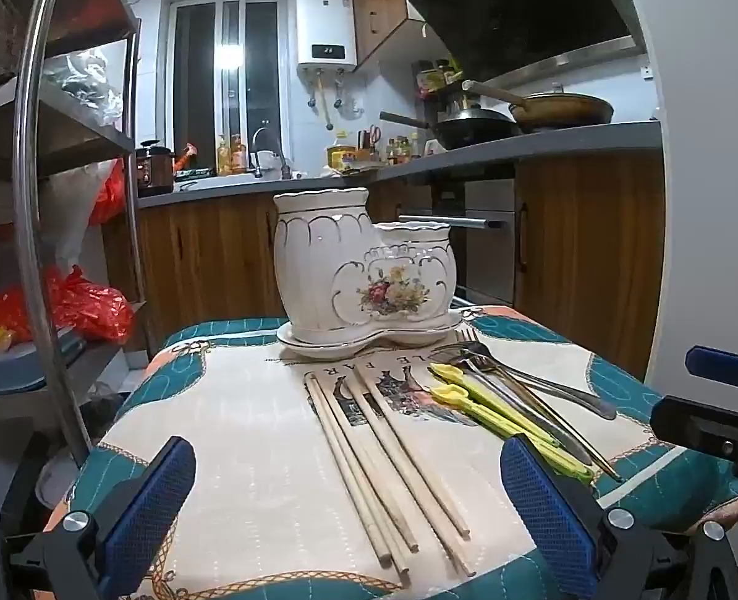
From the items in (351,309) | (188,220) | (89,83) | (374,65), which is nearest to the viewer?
(351,309)

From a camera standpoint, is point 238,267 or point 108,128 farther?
point 238,267

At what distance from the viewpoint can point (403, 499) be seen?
16.8 cm

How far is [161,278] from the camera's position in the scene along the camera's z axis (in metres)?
1.528

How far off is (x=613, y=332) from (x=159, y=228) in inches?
65.57

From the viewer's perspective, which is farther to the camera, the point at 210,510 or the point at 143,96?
the point at 143,96

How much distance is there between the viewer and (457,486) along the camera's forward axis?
0.567ft

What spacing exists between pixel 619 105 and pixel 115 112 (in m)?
1.380

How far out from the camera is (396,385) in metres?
0.295

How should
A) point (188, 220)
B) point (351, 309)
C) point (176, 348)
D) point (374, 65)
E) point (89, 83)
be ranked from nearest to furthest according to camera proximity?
point (351, 309)
point (176, 348)
point (89, 83)
point (188, 220)
point (374, 65)

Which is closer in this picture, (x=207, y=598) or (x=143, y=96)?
(x=207, y=598)

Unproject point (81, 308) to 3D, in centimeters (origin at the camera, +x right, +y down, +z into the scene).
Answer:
(-49.6, 0.2, 52.3)

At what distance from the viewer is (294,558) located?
0.130 meters

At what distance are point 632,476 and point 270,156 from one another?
223.8cm

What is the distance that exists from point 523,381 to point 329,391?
156 millimetres

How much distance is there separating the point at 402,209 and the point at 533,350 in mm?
1066

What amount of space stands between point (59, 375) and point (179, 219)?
50.93 inches

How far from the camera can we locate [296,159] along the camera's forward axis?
7.046 feet

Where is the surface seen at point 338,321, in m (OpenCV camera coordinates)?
(-0.026, 0.019, 0.329)

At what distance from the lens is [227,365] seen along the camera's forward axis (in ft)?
1.093

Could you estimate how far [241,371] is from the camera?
32.3 centimetres

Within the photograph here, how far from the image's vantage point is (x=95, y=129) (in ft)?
1.709

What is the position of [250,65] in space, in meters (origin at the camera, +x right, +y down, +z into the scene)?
(-0.733, -1.544, 2.048)
